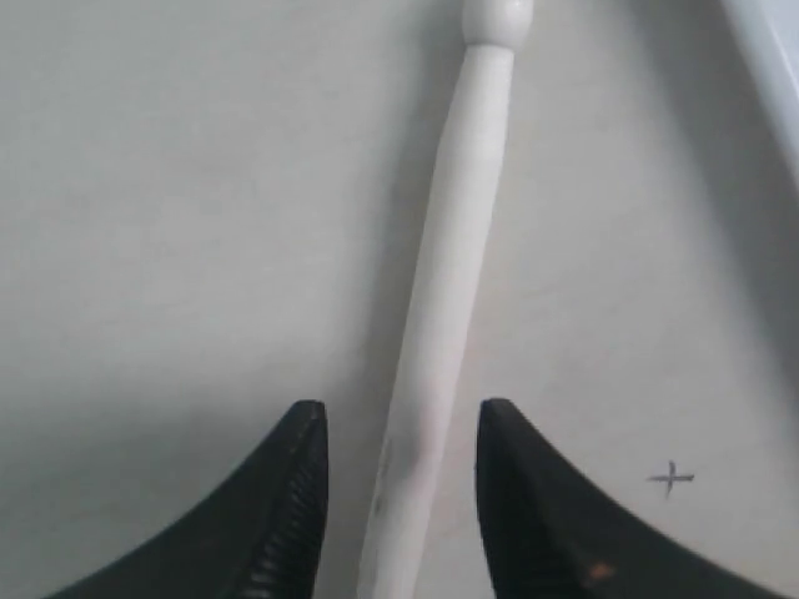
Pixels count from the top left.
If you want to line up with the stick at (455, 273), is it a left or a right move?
right
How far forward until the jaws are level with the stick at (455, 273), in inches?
1.1 inches
